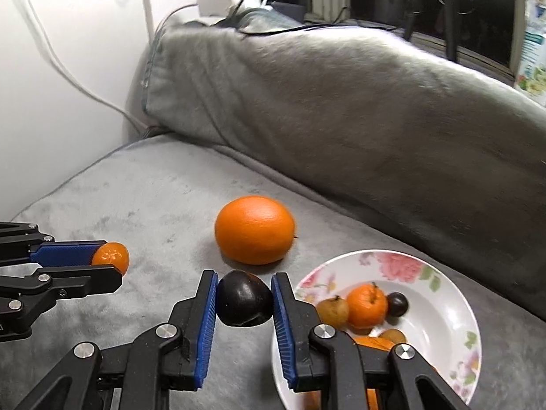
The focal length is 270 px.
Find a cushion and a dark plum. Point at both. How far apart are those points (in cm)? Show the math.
Cushion: at (174, 190), depth: about 36.5 cm
Dark plum: at (244, 299), depth: about 10.5 cm
Gap across the image: about 11.4 cm
Depth gap = 36.5 - 10.5 = 26.0 cm
Total distance = sqrt(gap across the image^2 + depth gap^2) = sqrt(11.4^2 + 26.0^2) = 28.4 cm
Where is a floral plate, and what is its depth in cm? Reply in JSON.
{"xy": [455, 307], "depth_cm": 17.2}
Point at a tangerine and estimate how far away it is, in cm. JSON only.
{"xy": [367, 305], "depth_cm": 18.4}
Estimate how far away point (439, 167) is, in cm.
20.0
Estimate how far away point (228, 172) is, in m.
0.385
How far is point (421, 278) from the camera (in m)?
0.203
